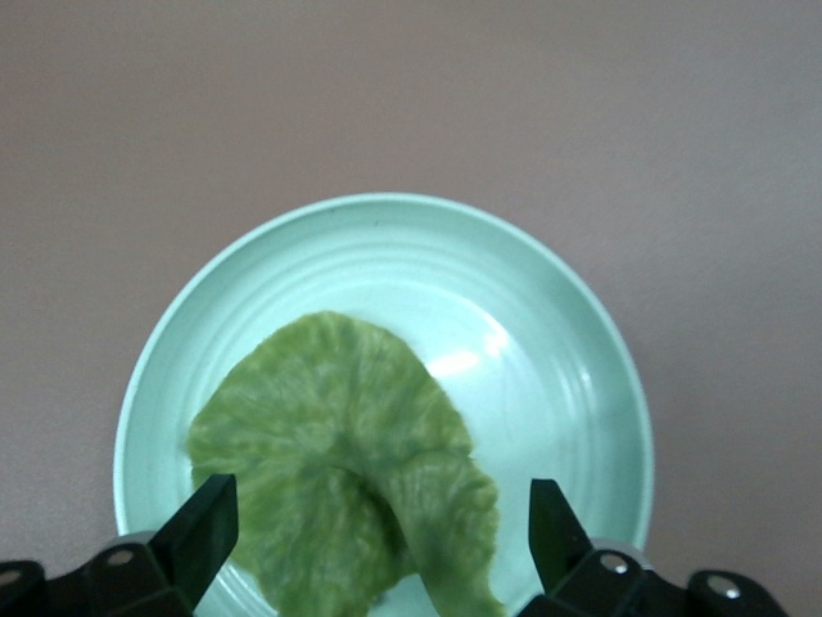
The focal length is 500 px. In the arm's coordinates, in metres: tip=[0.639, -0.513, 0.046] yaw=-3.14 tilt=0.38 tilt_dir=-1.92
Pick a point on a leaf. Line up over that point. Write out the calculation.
Leaf: pixel (347, 463)
Going straight down, the gripper lands at: (379, 496)
Offset right in the image ≈ -0.012 m
Offset up in the image ≈ 0.012 m
Image right, in the arm's axes = (cos(yaw), sin(yaw)) = (cos(-3.14), sin(-3.14)) = (-1.000, -0.002)
Image up, in the arm's axes = (-sin(yaw), cos(yaw)) = (0.002, -1.000)
Move = offset right * image right + offset up * image up = -0.012 * (-1.000, -0.002) + 0.012 * (0.002, -1.000) = (0.012, -0.012) m
New position = tip + move = (0.639, -0.513) + (0.012, -0.012) = (0.651, -0.525) m
Length of the move = sqrt(0.012^2 + (-0.012)^2) = 0.017 m
Lined up already (within 0.02 m)? 0.017 < 0.02, so yes
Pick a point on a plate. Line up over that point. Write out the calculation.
Plate: pixel (541, 321)
Going straight down, the gripper lands at: (379, 496)
Offset right in the image ≈ 0.072 m
Offset up in the image ≈ 0.070 m
Image right, in the arm's axes = (cos(yaw), sin(yaw)) = (cos(-3.14), sin(-3.14)) = (-1.000, -0.002)
Image up, in the arm's axes = (-sin(yaw), cos(yaw)) = (0.002, -1.000)
Move = offset right * image right + offset up * image up = 0.072 * (-1.000, -0.002) + 0.070 * (0.002, -1.000) = (-0.072, -0.070) m
New position = tip + move = (0.639, -0.513) + (-0.072, -0.070) = (0.567, -0.583) m
Length of the move = sqrt((-0.072)^2 + (-0.070)^2) = 0.100 m
Lined up already (within 0.02 m)? 0.100 >= 0.02, so no
